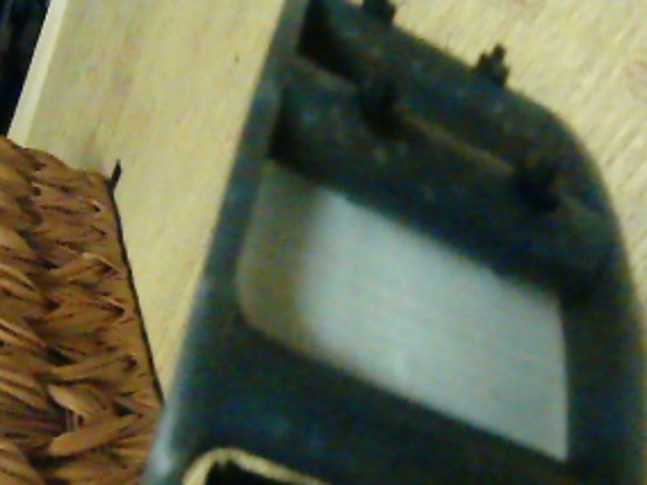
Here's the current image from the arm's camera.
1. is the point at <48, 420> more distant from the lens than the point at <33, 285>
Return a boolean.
false
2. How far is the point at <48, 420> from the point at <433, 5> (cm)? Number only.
16.3
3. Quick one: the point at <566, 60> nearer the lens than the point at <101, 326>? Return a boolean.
true
